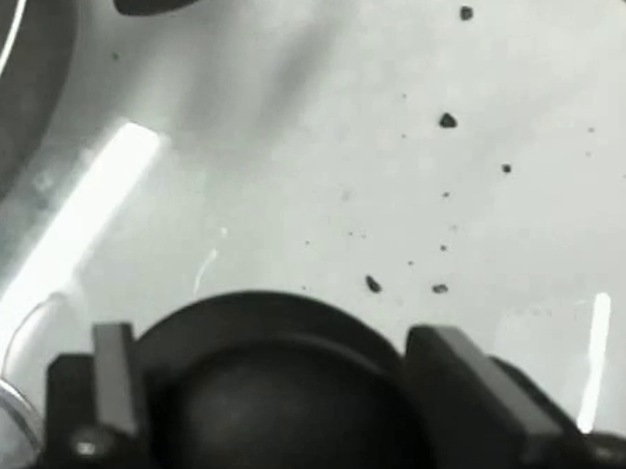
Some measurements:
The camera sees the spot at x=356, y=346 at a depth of 17 cm.
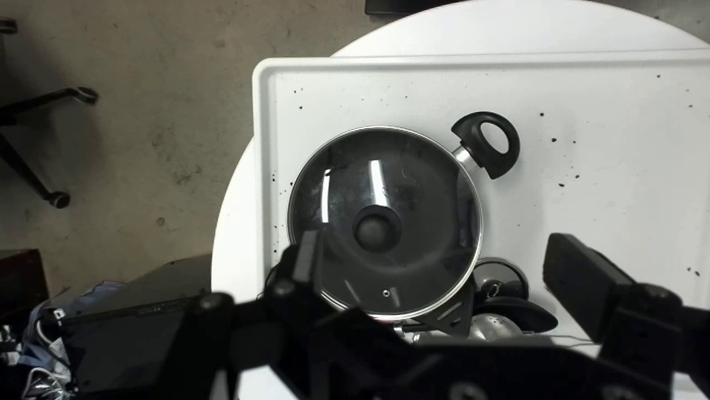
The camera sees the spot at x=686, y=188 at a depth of 53 cm.
